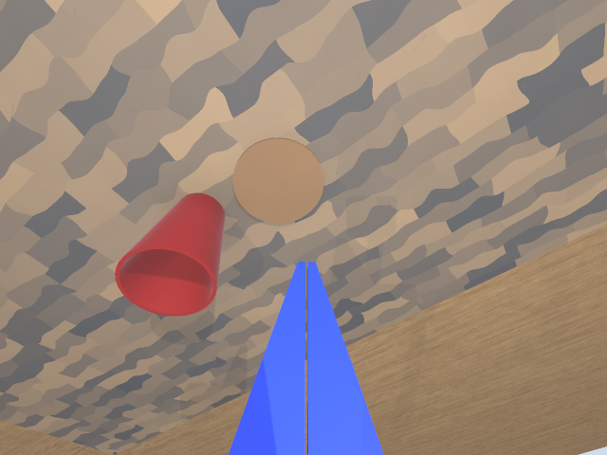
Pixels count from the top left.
Q: For this image, determine the depth of the spot at column 357, row 105.
A) 9.9 in
B) 5.7 in
A: A) 9.9 in
Q: I'd like the distance from the camera to the coaster at column 278, row 180.
A) 43.6 in
B) 11.0 in
C) 21.9 in
A: B) 11.0 in
Q: I'm trying to figure out how much farther back the cup at column 174, row 271 is than the spot at column 367, row 15. Any idea?
A) 1.6 in
B) 13.0 in
C) 6.5 in
D) 3.2 in
A: A) 1.6 in
Q: In this image, which is closer: the spot at column 135, row 69 or the spot at column 78, row 345?
A) the spot at column 78, row 345
B) the spot at column 135, row 69
A: B) the spot at column 135, row 69
Q: What's the depth to the spot at column 391, row 181?
A) 11.6 in
B) 23.1 in
A: A) 11.6 in
